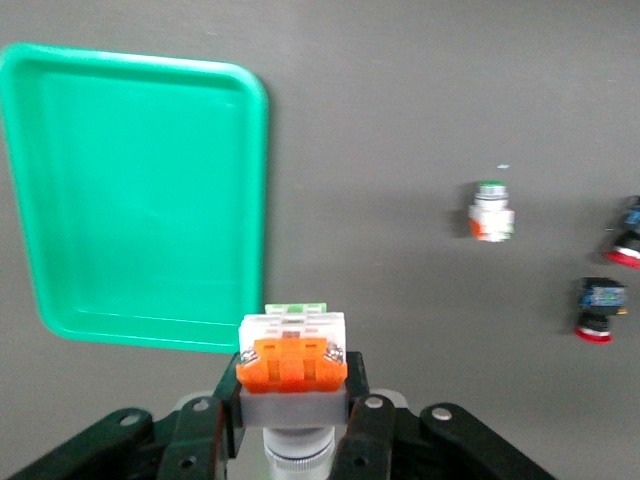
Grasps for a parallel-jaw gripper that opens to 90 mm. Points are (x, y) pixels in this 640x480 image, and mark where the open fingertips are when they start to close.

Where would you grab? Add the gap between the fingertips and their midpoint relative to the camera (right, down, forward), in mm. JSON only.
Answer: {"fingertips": [[463, 209], [510, 207]], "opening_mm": 53, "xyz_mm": [184, -40, 433]}

